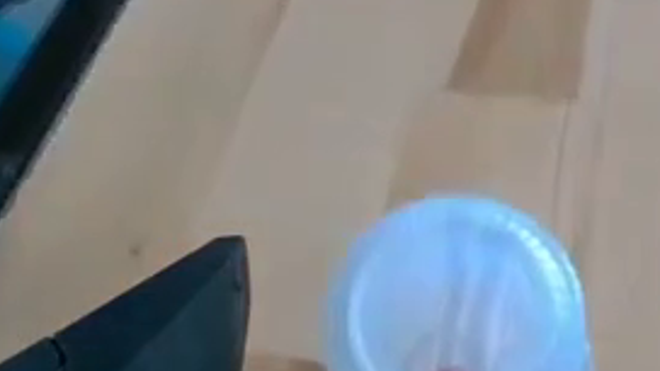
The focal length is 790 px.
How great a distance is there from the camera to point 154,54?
0.22 metres

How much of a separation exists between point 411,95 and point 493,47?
24mm

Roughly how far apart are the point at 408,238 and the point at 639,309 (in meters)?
0.07

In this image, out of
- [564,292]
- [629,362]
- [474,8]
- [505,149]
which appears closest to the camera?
[564,292]

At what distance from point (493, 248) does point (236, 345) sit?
34 mm

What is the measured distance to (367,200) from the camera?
0.572ft

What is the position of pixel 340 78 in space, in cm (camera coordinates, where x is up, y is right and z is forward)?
(2.7, 0.3, 19.6)

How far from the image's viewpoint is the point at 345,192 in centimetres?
17.7

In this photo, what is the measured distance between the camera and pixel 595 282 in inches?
5.93

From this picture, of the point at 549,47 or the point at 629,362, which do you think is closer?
the point at 629,362

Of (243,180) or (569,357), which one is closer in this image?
(569,357)

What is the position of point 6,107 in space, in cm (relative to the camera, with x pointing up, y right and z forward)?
(2.1, -8.6, 21.9)

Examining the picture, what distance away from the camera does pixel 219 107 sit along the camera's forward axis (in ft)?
0.66

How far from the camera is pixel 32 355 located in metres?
0.07

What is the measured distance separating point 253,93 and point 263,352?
6.9cm

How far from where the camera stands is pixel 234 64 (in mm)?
208

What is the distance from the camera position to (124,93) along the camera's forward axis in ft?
0.69

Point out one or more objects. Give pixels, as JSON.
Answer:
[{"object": "clear bottle", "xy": [457, 340]}]
